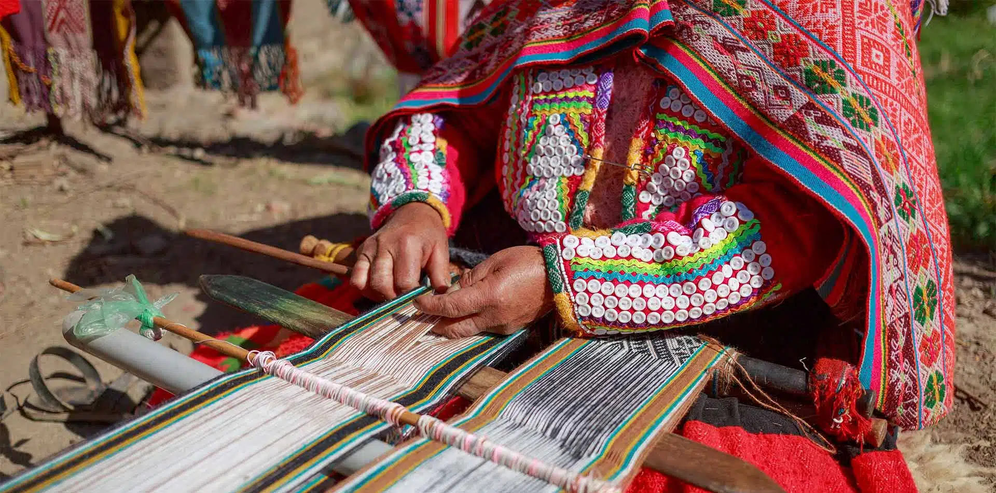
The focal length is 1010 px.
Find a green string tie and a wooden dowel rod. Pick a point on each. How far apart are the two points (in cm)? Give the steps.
Green string tie: at (118, 310), depth ≈ 88.9 cm
Wooden dowel rod: at (267, 251), depth ≈ 110.5 cm
Difference in the image plane ≈ 9.7 cm
Depth difference = 110.5 − 88.9 = 21.6 cm
Straight-line distance = √(difference in the image plane² + depth difference²) = √(9.7² + 21.6²) = 23.7 cm
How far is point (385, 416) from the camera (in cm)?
77.0
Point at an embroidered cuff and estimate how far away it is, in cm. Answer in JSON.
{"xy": [661, 272], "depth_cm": 89.5}
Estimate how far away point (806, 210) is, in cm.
89.1
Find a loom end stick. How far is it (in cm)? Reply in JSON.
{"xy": [273, 305], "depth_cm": 96.8}
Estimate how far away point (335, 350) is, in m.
0.873
